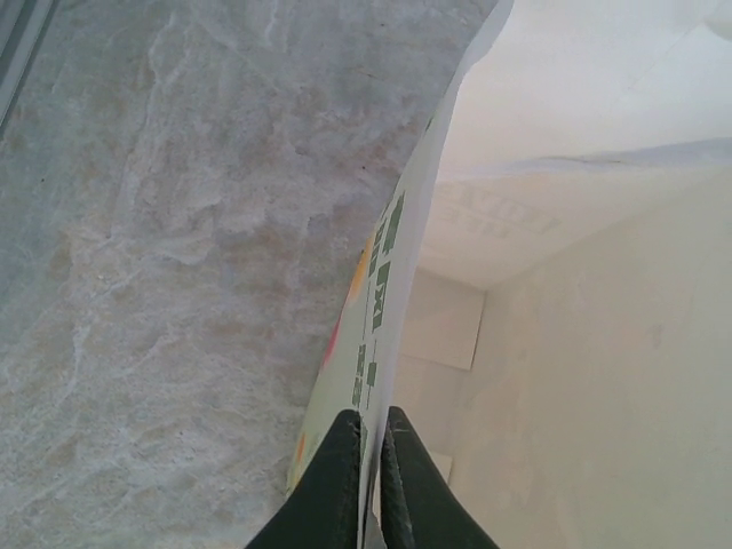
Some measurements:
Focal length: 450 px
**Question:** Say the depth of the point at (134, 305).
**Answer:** Roughly 0.315 m.

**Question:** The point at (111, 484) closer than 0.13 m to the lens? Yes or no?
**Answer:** No.

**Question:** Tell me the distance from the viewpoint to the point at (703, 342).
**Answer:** The point at (703, 342) sits about 0.157 m away.

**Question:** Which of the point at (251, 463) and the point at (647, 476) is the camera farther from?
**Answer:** The point at (251, 463) is farther.

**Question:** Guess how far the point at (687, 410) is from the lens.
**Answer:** The camera is 0.157 m from the point at (687, 410).

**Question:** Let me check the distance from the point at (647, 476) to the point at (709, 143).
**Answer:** Around 0.124 m.

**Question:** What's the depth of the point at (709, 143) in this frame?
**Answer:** 0.159 m, roughly.

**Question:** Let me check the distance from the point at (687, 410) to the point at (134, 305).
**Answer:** The distance is about 0.321 m.

